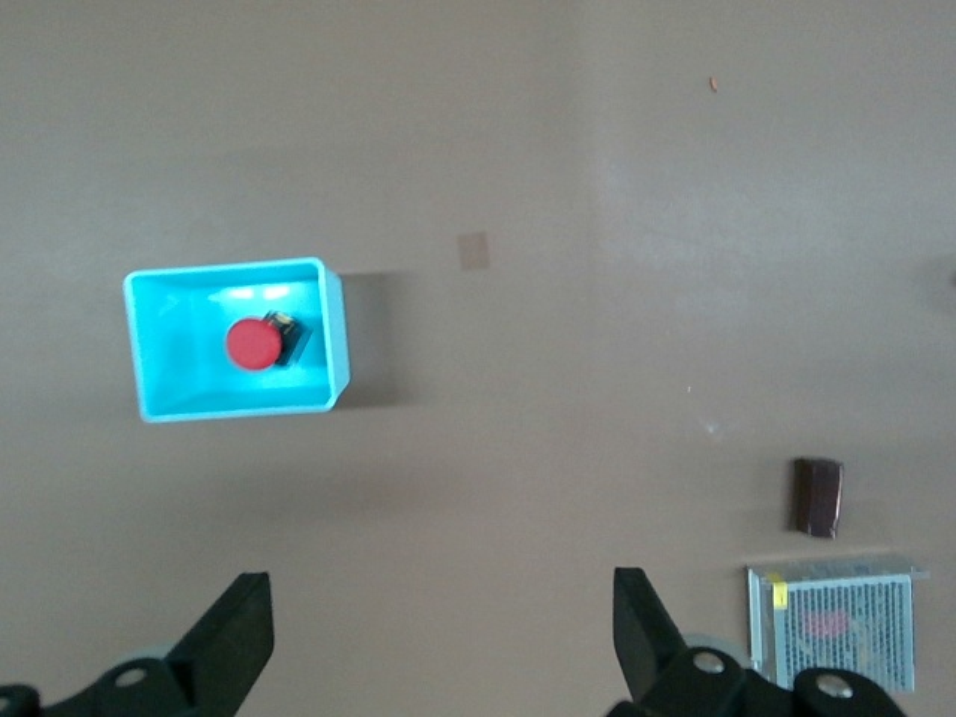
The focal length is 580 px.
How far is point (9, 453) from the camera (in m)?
0.490
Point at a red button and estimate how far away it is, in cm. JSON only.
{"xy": [254, 342], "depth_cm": 39.8}
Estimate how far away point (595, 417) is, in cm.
47.9
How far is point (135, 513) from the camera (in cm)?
49.3
